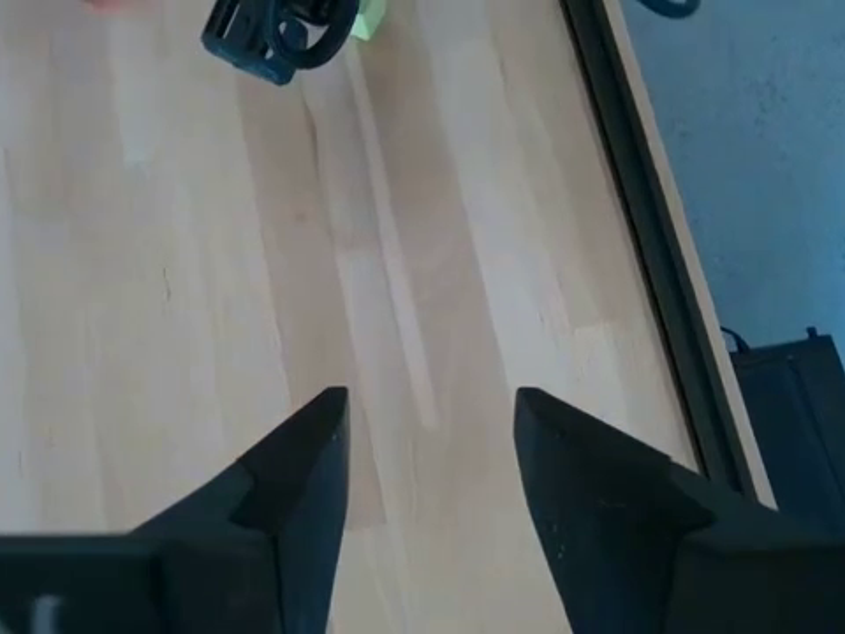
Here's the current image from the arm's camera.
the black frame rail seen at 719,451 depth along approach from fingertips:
0.195 m
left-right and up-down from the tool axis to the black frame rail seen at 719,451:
right by 0.200 m / down by 0.141 m
